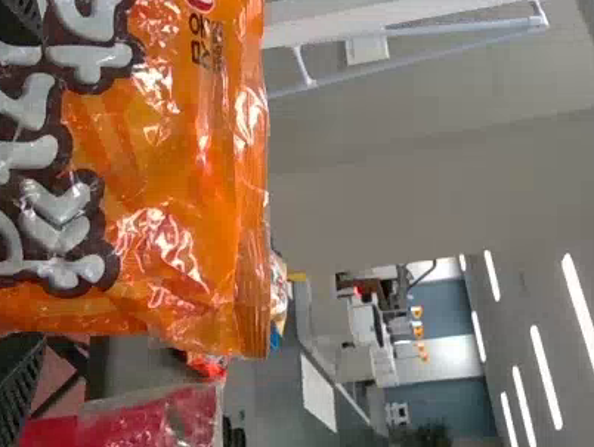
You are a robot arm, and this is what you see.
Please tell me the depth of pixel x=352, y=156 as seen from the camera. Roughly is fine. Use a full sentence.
Pixel x=352, y=156 is at a depth of 153 centimetres.
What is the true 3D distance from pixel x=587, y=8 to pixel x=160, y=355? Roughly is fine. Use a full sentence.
The estimated distance from pixel x=160, y=355 to pixel x=587, y=8 is 89 centimetres.
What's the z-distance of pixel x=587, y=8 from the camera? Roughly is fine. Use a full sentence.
From where the picture was taken, pixel x=587, y=8 is about 24 centimetres away.
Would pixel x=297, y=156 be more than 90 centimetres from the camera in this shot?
yep
